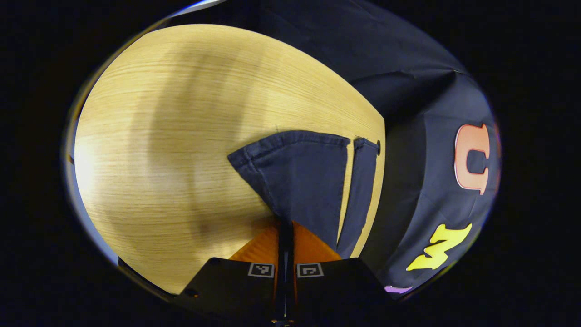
[request] What distance separates point (392, 104) from point (232, 136) (centimetres)?
[reply] 64.2
[request] Find the depth of point (189, 143). I need it in centimetres.
[reply] 8.1
[request] What's the spatial distance between point (298, 167) and point (395, 198) (centimetres)?
[reply] 53.9
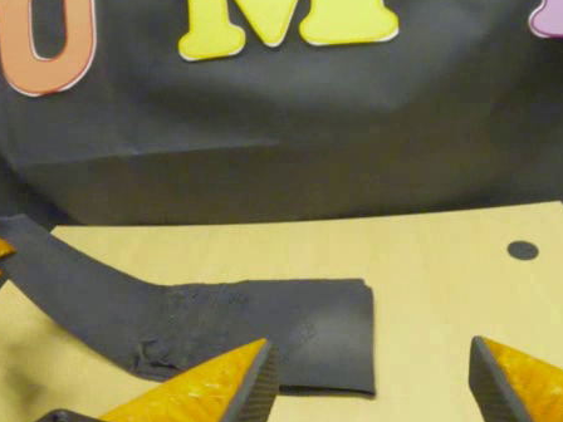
[request] What distance separates point (375, 314) from point (445, 398) (centimetres)?
[reply] 17.6
[request] Find the depth of point (405, 224). I need it in centimetres.
[reply] 70.5
[request] What's the spatial distance between point (559, 91) and point (405, 224) (centimetres)?
[reply] 39.2
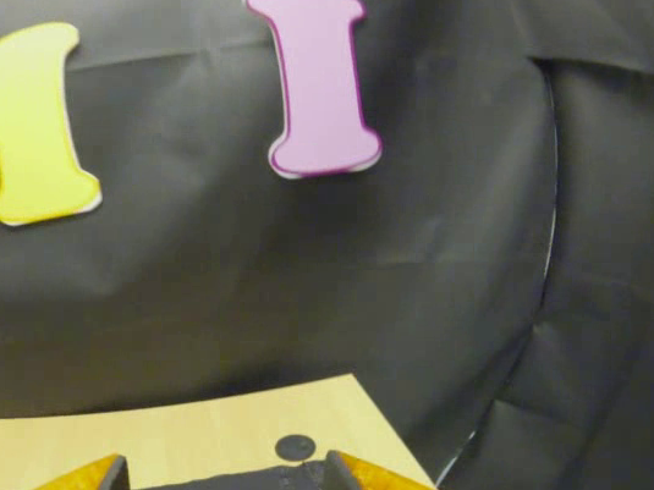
[request] What distance separates point (50, 439) from point (259, 149) (centimetres)?
[reply] 56.8
[request] Find the depth of point (345, 183). I need it in centimetres.
[reply] 52.8
[request] What's the spatial distance between point (230, 376) and point (536, 287) (centimetres)?
[reply] 60.6
